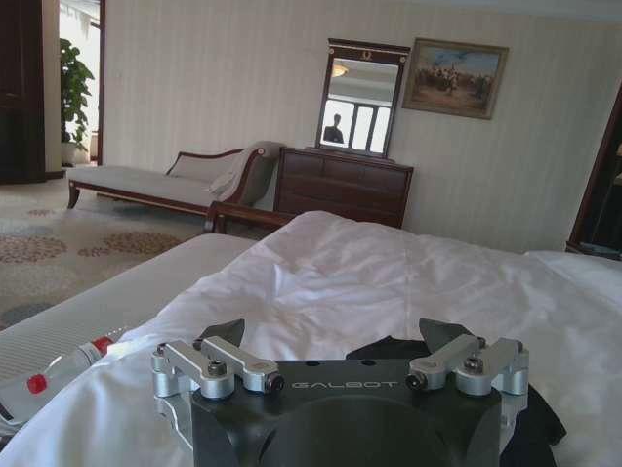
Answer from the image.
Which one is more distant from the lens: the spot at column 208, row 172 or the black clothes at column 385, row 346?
The spot at column 208, row 172.
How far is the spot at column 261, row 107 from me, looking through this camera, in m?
3.716 m.
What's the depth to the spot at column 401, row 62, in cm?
338.9 cm.
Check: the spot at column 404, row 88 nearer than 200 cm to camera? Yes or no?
No.
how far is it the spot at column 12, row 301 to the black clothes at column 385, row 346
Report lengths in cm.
200.6 cm.
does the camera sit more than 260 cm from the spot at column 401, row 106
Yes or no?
Yes.
